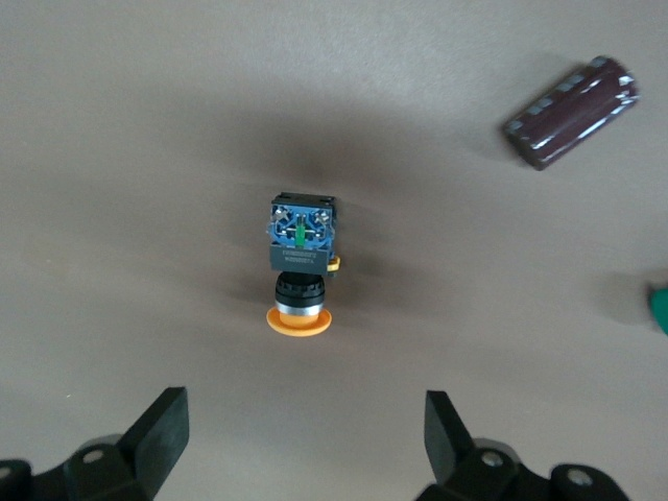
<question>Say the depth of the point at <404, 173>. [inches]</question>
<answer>Depth: 9.0 inches.</answer>
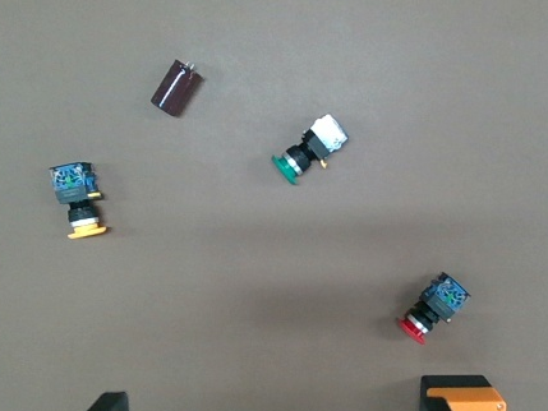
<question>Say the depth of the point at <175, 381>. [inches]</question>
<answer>Depth: 23.0 inches.</answer>
